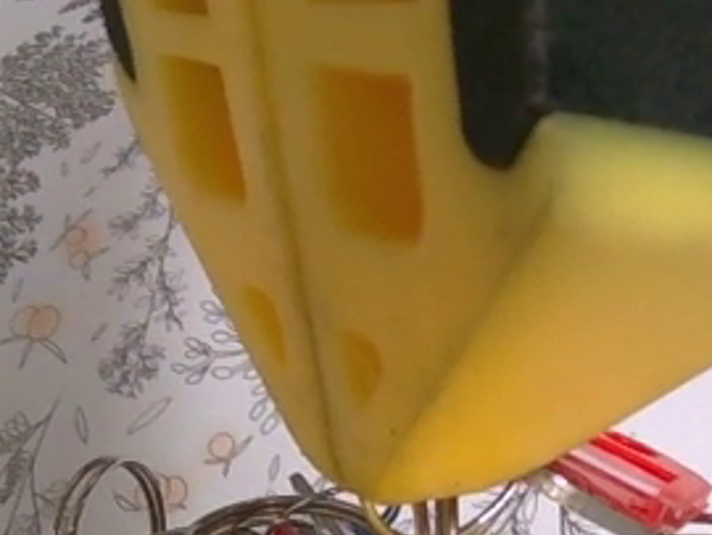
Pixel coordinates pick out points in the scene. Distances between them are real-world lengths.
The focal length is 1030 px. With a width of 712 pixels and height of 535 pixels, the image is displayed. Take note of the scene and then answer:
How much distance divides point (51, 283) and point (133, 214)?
32mm

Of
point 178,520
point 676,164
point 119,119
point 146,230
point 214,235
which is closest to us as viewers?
point 676,164

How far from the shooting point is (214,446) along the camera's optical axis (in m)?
0.272

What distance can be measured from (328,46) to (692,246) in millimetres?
22

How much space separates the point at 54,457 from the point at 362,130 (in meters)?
0.240

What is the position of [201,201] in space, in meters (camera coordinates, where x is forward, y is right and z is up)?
(0.076, -0.011, 0.005)

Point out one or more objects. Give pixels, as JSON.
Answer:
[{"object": "red tag", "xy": [634, 478]}]

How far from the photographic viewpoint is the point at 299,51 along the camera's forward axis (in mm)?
58

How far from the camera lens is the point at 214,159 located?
7.6cm

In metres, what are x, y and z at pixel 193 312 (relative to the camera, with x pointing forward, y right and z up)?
(0.296, -0.046, -0.012)

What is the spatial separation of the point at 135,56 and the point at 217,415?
0.208 m

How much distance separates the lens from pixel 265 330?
2.91 inches

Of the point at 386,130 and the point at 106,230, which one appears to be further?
the point at 106,230

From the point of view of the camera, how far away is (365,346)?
6.2 cm

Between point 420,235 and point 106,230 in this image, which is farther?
point 106,230

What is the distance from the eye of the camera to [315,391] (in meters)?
0.070

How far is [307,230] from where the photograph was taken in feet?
0.209

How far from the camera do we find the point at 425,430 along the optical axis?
61mm
